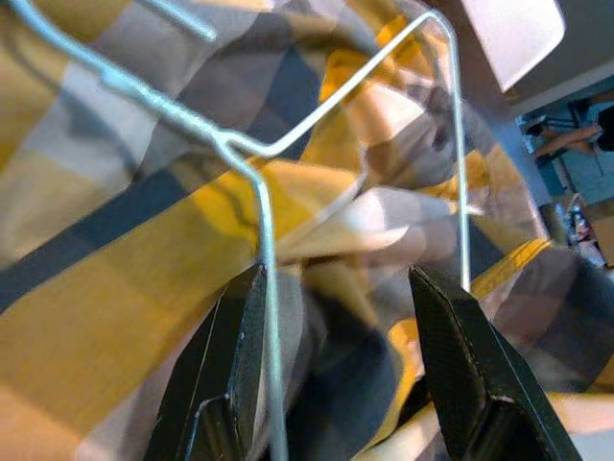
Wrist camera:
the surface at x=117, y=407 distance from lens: 87 mm
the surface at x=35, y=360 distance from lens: 82 mm
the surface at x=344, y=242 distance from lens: 137 mm
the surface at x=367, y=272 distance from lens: 144 mm
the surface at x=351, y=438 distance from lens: 108 mm
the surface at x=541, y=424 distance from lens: 64 mm
